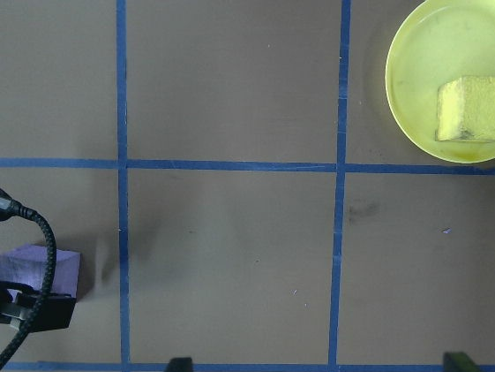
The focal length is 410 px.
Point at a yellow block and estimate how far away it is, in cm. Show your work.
Location: (479, 108)
Endpoints: (476, 142), (479, 76)
Apparent size = sqrt((479 - 476)^2 + (142 - 76)^2) = 66 px
True size ≈ 6.5 cm
Distance = focal length * true size / apparent size = 410 * 6.5 / 66 = 40.4 cm
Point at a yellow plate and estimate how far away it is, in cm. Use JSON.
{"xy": [415, 70], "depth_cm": 45.0}
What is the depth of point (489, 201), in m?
0.473
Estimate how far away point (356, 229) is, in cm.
47.1
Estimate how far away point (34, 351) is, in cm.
47.6
